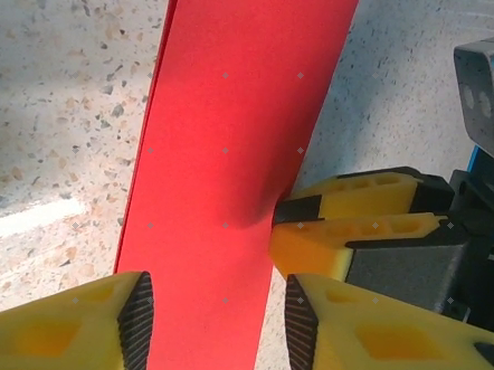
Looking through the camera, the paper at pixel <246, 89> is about 156 millimetres away.
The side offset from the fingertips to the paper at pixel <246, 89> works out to 9 millimetres to the right.
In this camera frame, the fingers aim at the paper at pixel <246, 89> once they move up.
